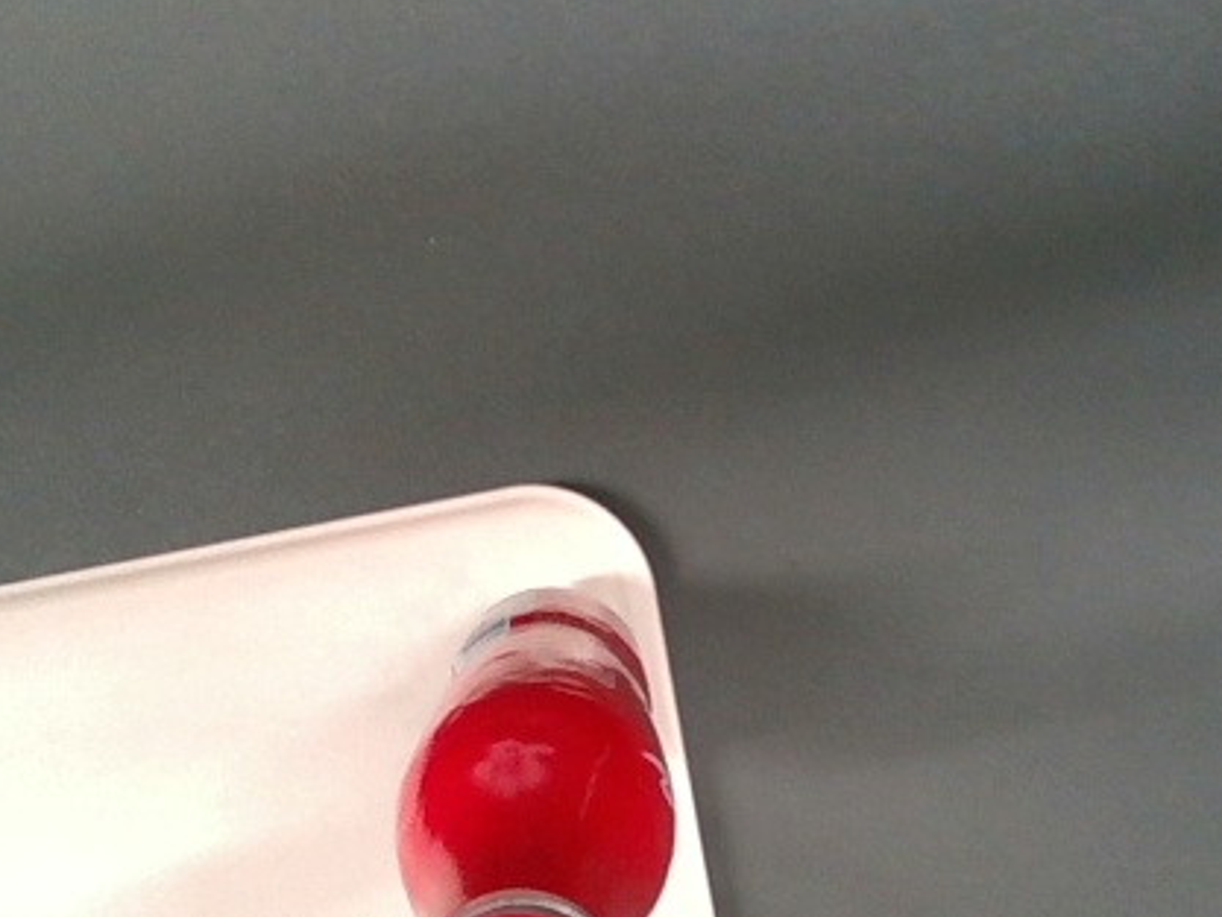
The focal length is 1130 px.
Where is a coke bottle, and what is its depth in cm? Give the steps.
Location: (534, 792)
Edge pixels: (402, 877), (663, 877)
Size in the image = 663 - 402 = 261 px
Real size ≈ 4.0 cm
Depth = focal length * real size / size in the image = 1130 * 4.0 / 261 = 17.3 cm
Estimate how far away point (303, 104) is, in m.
0.311
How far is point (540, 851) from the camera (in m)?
0.157
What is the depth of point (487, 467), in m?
0.325
